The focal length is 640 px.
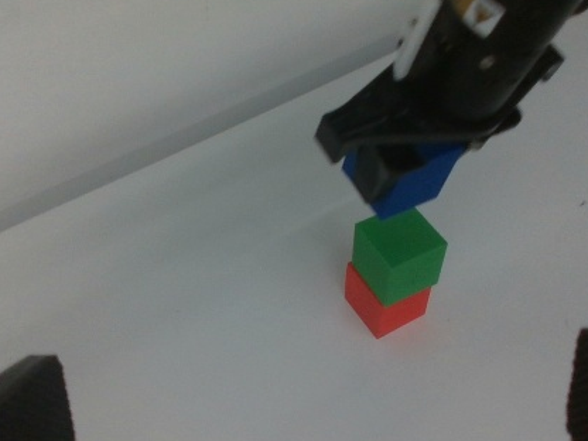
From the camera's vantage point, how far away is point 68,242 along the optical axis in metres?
0.605

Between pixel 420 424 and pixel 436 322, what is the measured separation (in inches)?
3.55

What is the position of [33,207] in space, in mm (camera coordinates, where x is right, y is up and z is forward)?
(-284, 14, 702)

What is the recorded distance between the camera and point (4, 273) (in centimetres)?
58.4

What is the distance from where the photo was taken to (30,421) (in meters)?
0.103

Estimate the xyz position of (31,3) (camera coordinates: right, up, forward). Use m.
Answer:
(-0.229, 0.189, 0.568)

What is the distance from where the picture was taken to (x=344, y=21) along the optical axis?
2.555ft

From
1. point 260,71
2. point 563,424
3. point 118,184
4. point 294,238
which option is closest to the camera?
point 563,424

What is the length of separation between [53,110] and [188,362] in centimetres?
30.2

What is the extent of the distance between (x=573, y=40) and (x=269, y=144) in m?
0.391

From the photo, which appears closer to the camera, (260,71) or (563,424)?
(563,424)

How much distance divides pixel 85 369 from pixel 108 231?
5.84 inches

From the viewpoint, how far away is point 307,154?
67.1 centimetres

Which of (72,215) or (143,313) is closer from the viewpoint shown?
(143,313)

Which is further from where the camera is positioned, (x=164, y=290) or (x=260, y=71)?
(x=260, y=71)

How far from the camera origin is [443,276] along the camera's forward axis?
1.827 ft

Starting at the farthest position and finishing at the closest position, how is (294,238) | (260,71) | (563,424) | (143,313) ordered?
(260,71)
(294,238)
(143,313)
(563,424)

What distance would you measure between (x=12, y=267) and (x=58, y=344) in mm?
103

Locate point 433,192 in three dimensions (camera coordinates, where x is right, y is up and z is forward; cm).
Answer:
(8.4, 1.7, 38.4)

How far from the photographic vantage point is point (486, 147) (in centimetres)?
65.8

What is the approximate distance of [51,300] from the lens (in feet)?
1.844

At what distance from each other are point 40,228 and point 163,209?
117mm

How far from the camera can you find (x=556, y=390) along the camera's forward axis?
0.484 metres
